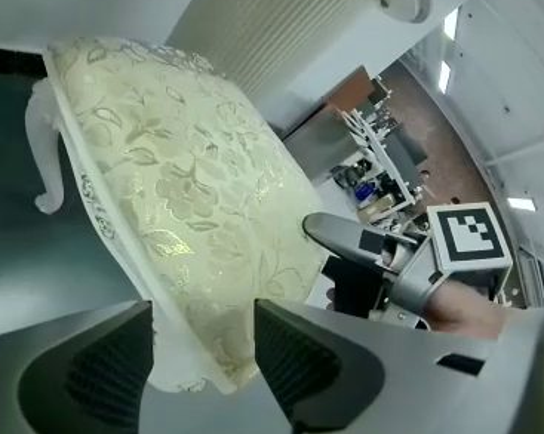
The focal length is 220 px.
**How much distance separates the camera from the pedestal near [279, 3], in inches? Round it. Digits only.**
10

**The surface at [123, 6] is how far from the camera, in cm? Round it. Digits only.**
37

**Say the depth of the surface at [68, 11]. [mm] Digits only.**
275

